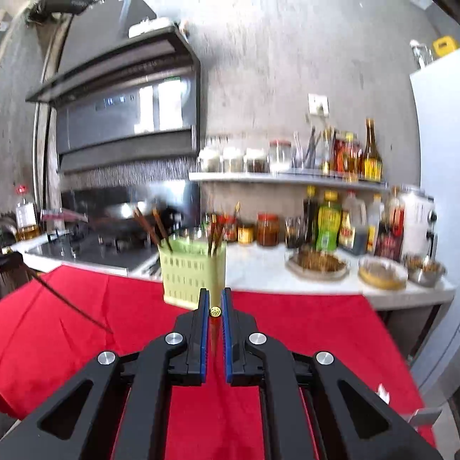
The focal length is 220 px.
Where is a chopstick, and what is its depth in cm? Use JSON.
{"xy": [155, 238], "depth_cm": 44.6}
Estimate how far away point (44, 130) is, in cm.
100.4
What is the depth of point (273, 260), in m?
0.742
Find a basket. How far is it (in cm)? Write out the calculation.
Location: (188, 270)
Edges: (161, 273), (224, 275)
Size in pixels = √((224 − 161)² + (275 − 273)²) = 63 px
Actual size ≈ 14.0 cm
Distance = focal length × actual size ÷ size in pixels = 220 × 14.0 ÷ 63 = 48.9 cm
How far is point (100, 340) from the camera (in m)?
0.348
